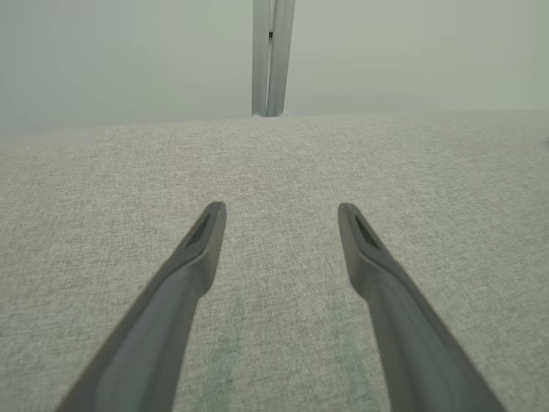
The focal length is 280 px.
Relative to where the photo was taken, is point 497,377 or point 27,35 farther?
point 27,35

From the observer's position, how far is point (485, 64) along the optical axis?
693mm

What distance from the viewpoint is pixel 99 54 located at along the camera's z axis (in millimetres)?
474

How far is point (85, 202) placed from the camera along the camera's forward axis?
18.3cm

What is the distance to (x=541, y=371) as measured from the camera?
0.414ft

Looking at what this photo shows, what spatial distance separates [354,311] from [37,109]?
653 mm

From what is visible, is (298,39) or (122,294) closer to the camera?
(122,294)

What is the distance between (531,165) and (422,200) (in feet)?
0.538

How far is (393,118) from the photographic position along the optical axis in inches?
13.96

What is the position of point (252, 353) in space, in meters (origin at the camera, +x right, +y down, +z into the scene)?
(-0.010, 0.064, 0.123)

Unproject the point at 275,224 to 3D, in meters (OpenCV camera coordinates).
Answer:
(0.001, 0.011, 0.180)

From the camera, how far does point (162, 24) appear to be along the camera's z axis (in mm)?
470

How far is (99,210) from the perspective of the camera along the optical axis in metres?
0.178

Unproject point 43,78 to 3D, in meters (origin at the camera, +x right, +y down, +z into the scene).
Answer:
(-0.414, -0.228, 0.474)

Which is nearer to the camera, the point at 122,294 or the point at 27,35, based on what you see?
the point at 122,294

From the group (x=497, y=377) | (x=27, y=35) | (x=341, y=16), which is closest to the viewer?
(x=497, y=377)

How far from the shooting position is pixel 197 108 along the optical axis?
22.86 inches

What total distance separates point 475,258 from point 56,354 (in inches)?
8.88

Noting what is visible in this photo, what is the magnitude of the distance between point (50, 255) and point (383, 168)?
0.800 feet

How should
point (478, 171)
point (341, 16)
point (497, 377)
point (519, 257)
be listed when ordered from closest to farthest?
point (497, 377) < point (519, 257) < point (478, 171) < point (341, 16)

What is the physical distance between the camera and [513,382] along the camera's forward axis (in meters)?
0.122

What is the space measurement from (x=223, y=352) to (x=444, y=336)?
93 mm
